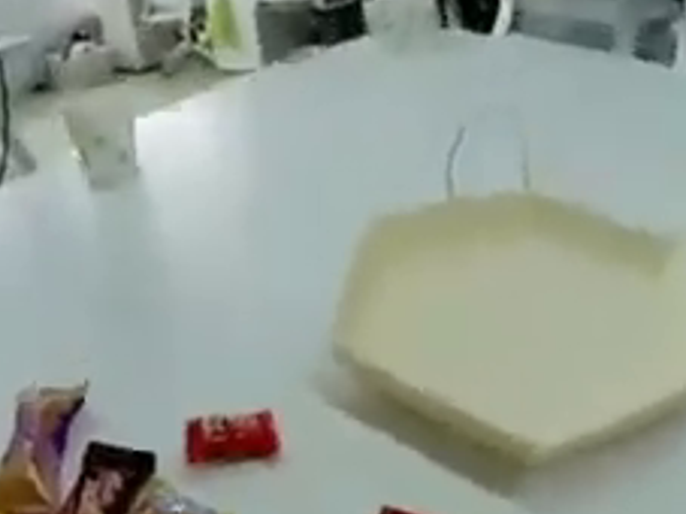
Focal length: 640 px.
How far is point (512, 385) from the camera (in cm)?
29.3
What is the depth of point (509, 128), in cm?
57.8
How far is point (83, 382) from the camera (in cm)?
34.2
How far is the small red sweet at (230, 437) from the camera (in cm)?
28.9
